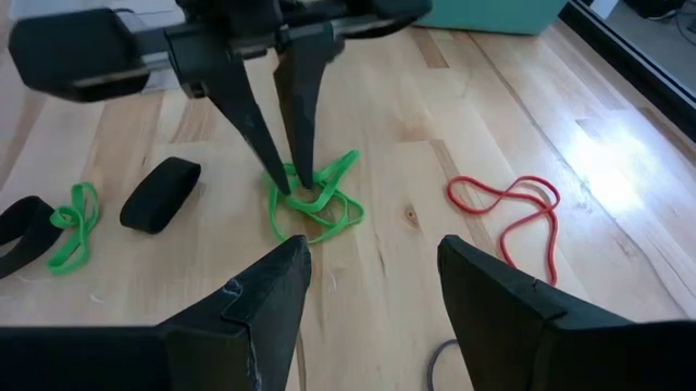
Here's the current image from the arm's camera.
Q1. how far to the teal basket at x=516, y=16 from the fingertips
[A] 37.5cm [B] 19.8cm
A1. [A]

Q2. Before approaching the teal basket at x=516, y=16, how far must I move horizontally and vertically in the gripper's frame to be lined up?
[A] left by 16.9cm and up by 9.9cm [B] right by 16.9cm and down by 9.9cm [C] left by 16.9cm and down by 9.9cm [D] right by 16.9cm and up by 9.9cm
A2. [D]

